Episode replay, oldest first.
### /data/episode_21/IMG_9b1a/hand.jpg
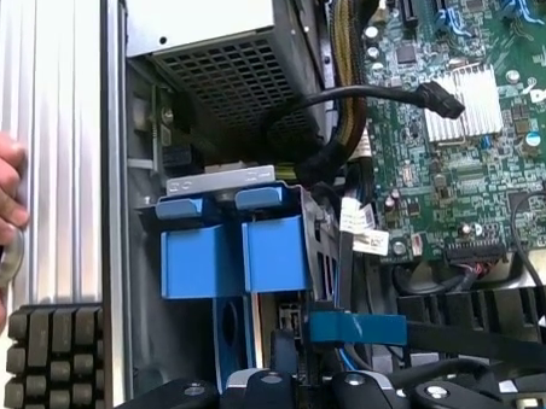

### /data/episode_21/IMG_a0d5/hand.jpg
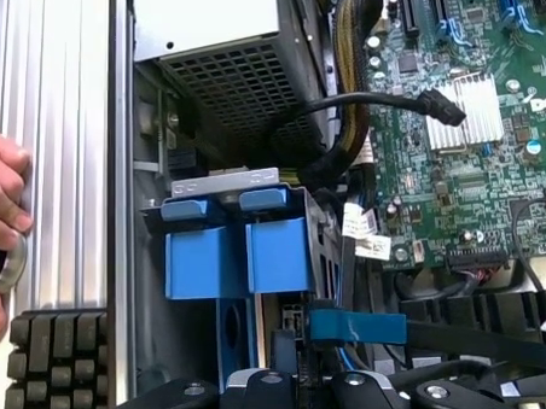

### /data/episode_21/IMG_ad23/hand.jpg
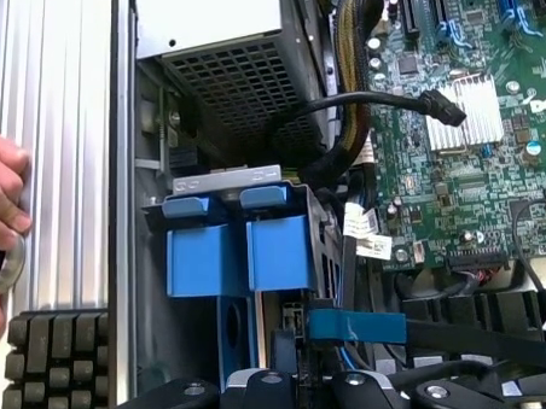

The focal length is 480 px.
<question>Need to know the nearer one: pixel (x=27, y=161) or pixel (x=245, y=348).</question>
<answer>pixel (x=245, y=348)</answer>
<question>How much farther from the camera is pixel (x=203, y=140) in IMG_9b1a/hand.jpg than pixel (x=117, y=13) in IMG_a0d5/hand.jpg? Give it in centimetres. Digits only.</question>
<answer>4.1</answer>
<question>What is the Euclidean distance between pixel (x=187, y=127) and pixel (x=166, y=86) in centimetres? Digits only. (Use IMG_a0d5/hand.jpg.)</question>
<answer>2.1</answer>
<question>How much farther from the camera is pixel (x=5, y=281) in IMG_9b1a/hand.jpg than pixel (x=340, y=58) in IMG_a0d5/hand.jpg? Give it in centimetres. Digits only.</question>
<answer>12.9</answer>
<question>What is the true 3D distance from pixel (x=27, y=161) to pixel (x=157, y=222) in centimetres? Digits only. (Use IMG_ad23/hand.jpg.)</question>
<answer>26.6</answer>
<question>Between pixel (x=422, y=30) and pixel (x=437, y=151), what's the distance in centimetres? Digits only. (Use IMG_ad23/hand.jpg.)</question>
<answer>8.7</answer>
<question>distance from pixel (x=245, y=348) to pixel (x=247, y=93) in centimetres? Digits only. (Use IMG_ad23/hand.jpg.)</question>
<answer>11.8</answer>
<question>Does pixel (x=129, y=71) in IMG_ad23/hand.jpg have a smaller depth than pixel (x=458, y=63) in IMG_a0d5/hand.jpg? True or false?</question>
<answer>true</answer>
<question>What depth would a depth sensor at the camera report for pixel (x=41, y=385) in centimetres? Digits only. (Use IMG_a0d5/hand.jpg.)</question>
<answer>31.9</answer>
